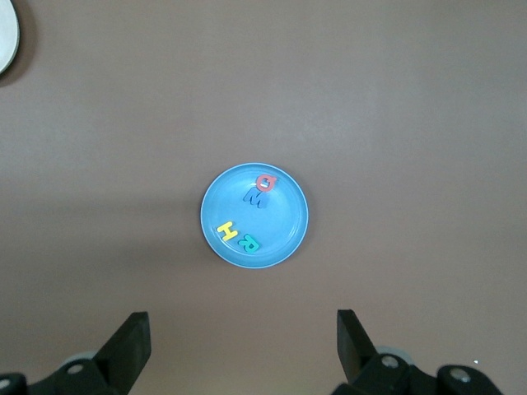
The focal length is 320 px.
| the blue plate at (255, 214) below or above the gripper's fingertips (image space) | above |
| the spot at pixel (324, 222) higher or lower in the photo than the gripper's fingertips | higher |
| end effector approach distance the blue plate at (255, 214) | 44.4 cm |
